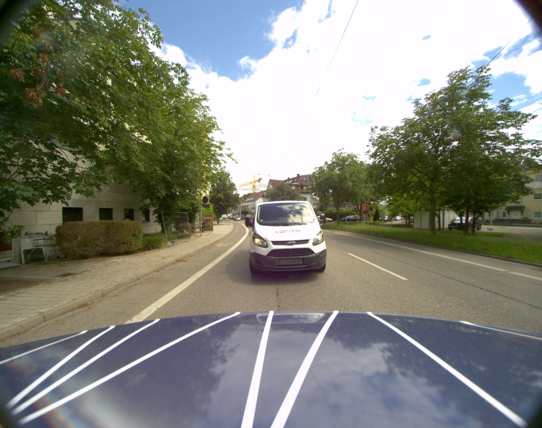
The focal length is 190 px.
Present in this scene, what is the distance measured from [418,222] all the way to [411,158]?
15724 mm

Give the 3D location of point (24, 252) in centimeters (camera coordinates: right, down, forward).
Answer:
(-851, 125, 655)

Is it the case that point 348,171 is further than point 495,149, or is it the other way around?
point 348,171

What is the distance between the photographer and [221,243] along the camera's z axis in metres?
12.5

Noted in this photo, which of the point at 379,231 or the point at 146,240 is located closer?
the point at 146,240

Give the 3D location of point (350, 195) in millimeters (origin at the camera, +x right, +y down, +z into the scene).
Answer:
(8870, -2361, 21437)

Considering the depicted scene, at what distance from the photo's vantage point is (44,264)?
6460mm

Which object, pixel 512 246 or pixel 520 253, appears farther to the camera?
pixel 512 246

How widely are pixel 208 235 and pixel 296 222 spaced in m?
13.2

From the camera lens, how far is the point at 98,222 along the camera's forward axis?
30.4 ft

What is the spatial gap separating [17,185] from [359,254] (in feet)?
33.2

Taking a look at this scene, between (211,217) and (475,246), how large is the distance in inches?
777

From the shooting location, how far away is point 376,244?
34.5 ft

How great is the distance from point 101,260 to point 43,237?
2.09 metres

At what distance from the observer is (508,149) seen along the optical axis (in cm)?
812

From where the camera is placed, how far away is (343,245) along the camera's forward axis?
10.0 m

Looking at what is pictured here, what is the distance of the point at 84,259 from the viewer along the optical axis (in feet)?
22.7

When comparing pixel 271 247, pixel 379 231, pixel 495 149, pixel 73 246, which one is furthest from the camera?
pixel 379 231

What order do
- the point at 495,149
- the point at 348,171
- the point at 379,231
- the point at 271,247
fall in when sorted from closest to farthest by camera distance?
the point at 271,247, the point at 495,149, the point at 379,231, the point at 348,171

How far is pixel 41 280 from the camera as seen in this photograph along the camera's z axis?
17.5 feet

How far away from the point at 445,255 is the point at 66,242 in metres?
14.5

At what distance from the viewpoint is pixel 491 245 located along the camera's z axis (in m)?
8.02

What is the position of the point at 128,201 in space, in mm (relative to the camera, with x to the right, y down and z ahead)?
(-8412, -870, 11122)
